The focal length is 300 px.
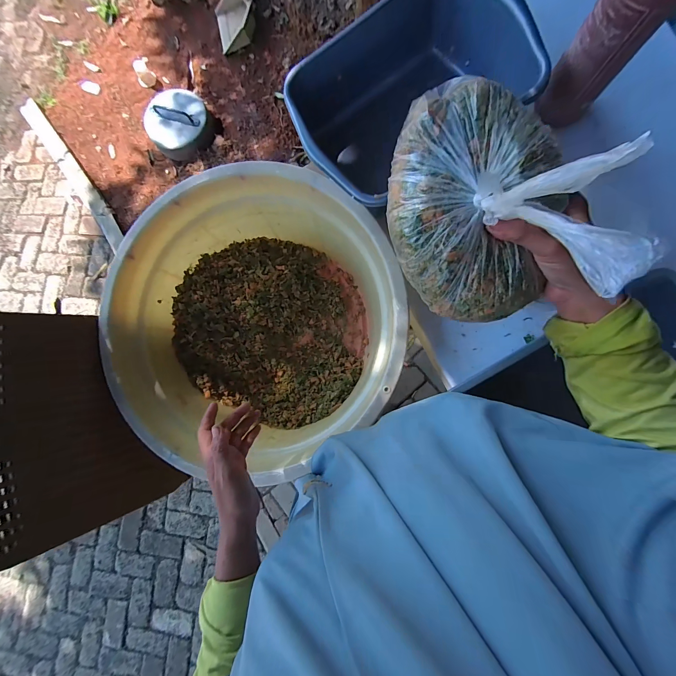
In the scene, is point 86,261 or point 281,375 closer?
point 281,375

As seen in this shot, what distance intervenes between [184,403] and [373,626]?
549mm

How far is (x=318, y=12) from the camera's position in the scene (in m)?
1.270

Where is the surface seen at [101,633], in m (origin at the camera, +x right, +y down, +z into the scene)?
(-1.113, 1.391, 1.415)

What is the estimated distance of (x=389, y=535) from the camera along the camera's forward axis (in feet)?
0.815

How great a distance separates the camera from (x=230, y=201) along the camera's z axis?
0.594 metres

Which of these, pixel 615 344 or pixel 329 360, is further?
pixel 329 360

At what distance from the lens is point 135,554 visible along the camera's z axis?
1395 mm

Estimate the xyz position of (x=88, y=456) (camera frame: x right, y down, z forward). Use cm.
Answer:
(-41.2, 19.7, 49.8)

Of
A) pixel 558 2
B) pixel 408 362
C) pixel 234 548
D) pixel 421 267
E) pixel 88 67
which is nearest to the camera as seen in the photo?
pixel 421 267

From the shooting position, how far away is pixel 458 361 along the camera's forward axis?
1.692ft

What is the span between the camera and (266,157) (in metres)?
1.473

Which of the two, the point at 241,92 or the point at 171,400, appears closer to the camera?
the point at 171,400

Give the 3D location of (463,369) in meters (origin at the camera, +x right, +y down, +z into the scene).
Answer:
(0.215, 0.054, 0.513)

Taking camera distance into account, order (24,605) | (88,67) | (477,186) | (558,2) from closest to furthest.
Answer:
(477,186)
(558,2)
(24,605)
(88,67)

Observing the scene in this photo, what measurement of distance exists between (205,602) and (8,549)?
0.971 ft

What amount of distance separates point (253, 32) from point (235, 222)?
4.965ft

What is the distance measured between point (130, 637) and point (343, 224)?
2010mm

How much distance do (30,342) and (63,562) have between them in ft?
5.512

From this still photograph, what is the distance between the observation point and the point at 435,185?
0.866 feet

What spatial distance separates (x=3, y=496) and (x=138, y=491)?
19.0 centimetres

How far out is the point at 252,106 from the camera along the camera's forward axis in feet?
4.961

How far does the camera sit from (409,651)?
0.554 feet
